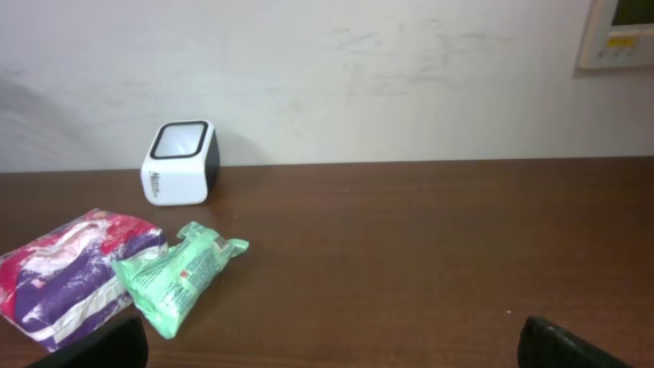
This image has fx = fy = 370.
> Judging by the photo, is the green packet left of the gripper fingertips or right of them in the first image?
Left.
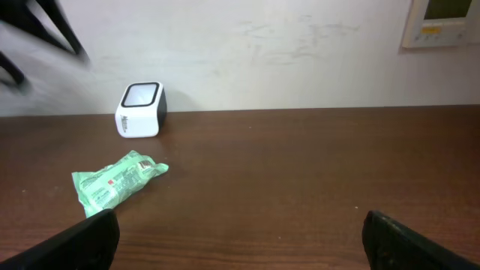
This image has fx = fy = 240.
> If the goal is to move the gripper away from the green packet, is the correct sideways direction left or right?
Right.
